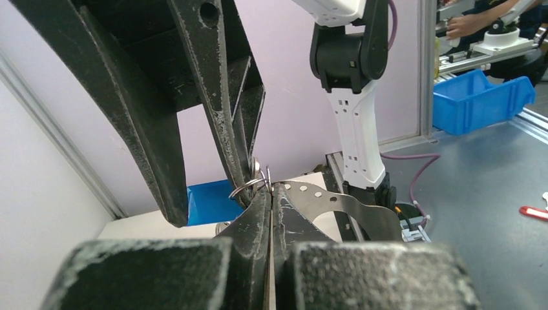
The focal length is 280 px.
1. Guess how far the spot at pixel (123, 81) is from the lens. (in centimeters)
~11.3 centimeters
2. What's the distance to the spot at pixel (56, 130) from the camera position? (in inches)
~30.5 inches
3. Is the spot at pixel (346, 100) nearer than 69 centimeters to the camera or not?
yep
